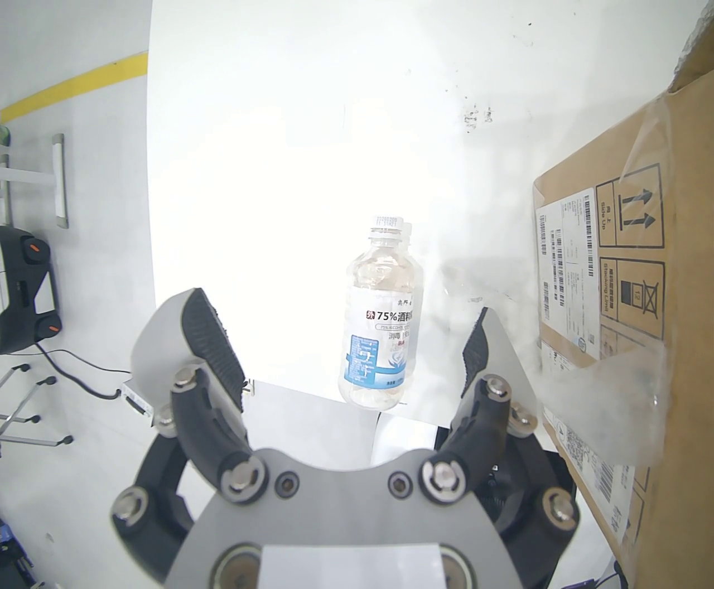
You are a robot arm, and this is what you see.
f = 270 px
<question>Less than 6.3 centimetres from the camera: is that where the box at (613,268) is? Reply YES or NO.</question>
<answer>NO</answer>
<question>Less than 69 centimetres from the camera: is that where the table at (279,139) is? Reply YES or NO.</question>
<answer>YES</answer>
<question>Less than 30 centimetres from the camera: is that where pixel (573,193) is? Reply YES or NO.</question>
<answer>YES</answer>
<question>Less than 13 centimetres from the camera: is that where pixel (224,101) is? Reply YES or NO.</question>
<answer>NO</answer>
